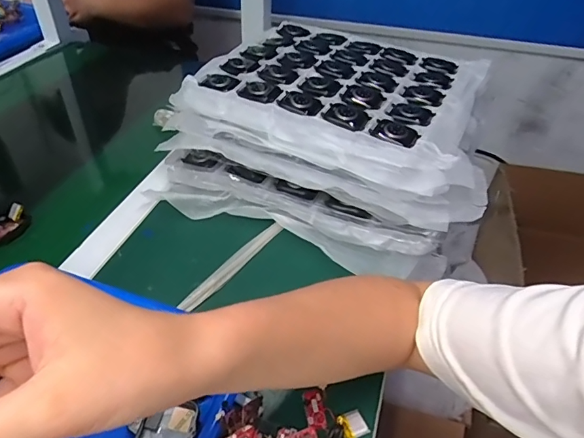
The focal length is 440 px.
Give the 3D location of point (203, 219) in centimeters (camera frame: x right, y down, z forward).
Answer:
(-10.0, 0.0, 49.7)

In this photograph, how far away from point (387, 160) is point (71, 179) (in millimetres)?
852

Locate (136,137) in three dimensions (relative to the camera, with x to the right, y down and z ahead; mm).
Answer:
(-386, -201, 1079)

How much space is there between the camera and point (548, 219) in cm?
95.7

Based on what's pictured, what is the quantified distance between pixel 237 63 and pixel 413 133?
0.781 feet

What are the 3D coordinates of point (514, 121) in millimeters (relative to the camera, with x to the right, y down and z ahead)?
(510, -225, 1031)

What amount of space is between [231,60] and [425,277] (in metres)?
0.346

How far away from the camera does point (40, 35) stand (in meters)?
0.810

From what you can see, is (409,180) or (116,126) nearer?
(409,180)

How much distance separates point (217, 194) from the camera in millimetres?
507

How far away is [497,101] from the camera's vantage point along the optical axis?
3.292 ft

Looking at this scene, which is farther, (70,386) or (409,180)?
(409,180)

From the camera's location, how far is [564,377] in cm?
23.8

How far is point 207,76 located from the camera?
0.521m

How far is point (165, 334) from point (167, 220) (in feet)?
1.068

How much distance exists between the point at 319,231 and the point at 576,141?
0.857 m

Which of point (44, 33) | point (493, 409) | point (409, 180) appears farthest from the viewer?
point (44, 33)

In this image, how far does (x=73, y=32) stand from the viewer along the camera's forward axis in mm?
843

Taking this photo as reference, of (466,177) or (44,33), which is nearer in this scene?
(466,177)

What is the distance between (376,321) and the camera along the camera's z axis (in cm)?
30.3

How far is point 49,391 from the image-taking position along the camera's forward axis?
0.158 m

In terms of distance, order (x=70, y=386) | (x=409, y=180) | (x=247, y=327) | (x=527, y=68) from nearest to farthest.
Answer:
(x=70, y=386), (x=247, y=327), (x=409, y=180), (x=527, y=68)

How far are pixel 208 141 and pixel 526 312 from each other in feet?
1.159
